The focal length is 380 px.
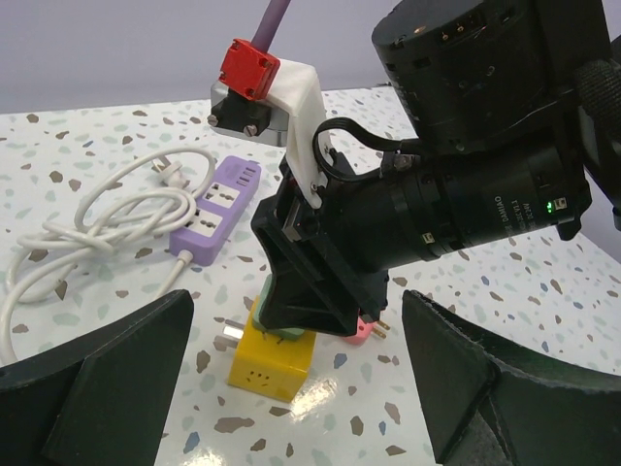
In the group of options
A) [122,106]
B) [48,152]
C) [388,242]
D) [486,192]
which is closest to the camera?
[486,192]

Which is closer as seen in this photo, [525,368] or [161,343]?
[525,368]

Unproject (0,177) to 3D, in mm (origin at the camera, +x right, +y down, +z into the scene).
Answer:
(-339, -63, 401)

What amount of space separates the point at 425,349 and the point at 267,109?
0.118 m

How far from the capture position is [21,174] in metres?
0.411

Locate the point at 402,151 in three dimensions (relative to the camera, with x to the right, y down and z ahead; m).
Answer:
(0.042, -0.041, 0.184)

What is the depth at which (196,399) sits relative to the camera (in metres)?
0.307

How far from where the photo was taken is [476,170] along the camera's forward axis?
168mm

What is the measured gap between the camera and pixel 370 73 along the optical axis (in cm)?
86.1

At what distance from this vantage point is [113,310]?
33.7 cm

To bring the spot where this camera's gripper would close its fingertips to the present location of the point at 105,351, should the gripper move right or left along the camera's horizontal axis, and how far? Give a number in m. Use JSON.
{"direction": "left", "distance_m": 0.040}

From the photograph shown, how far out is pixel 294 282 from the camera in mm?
232

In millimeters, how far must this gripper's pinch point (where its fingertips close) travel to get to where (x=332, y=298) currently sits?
74

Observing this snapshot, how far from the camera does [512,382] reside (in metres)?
0.067

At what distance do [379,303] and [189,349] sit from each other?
197mm

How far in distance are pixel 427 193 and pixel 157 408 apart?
0.140 metres

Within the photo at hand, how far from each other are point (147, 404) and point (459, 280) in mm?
453

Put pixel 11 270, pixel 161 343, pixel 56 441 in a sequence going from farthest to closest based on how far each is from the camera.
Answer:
pixel 11 270
pixel 161 343
pixel 56 441

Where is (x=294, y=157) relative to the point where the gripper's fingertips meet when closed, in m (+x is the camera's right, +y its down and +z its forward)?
(-0.002, -0.062, 0.032)

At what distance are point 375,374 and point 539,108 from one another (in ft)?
0.957

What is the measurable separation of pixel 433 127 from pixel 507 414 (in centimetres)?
11.3

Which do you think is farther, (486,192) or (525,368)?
(486,192)

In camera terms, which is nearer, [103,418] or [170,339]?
[103,418]

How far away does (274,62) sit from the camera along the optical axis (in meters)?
0.154

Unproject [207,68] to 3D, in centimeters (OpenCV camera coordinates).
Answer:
(-18.1, -27.7, 62.1)

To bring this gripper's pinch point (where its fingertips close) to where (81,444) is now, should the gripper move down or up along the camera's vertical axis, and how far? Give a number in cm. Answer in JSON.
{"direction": "down", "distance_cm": 1.9}

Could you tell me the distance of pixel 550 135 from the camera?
0.153 meters
